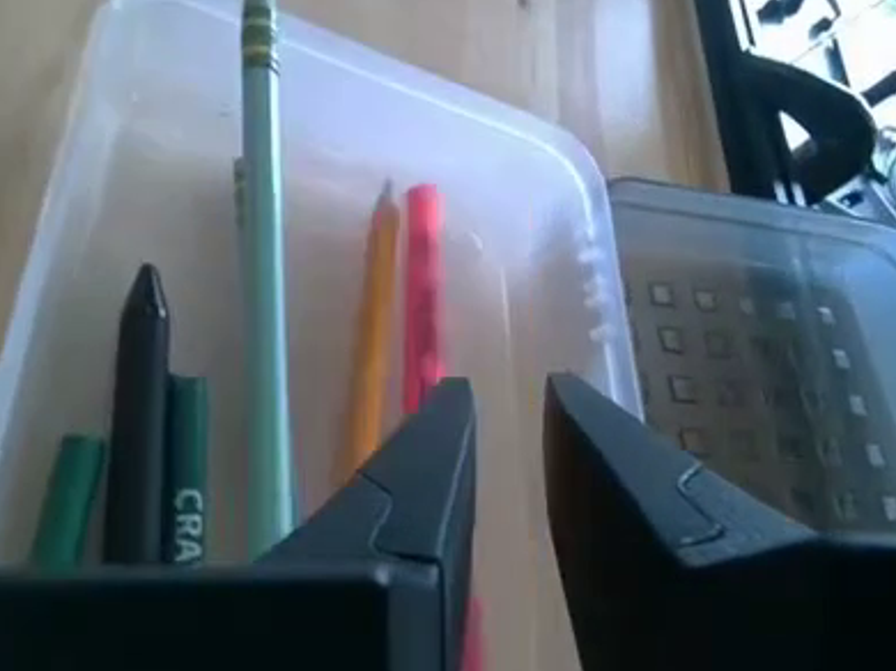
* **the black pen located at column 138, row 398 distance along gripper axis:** 1.2in
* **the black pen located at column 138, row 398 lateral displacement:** left: 2.6in
